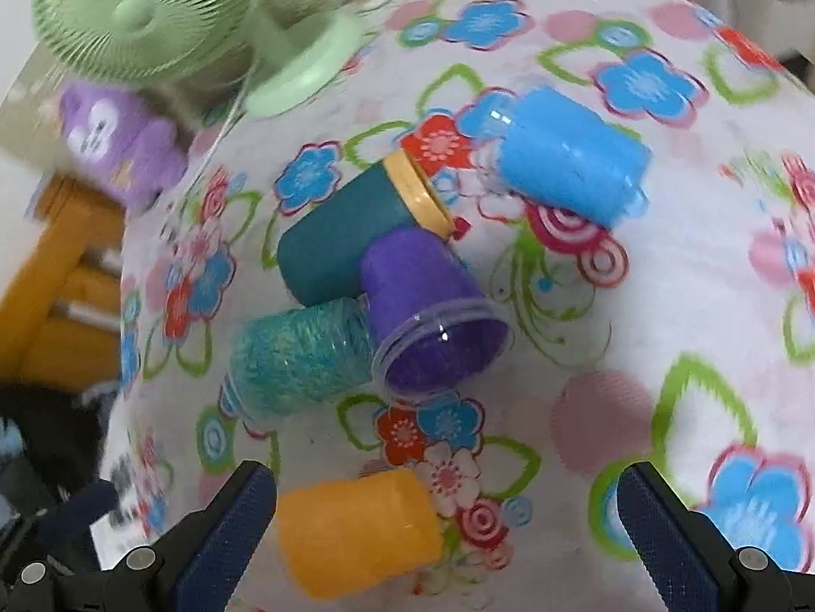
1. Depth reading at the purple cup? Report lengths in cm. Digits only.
19.4
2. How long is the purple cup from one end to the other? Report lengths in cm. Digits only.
9.1
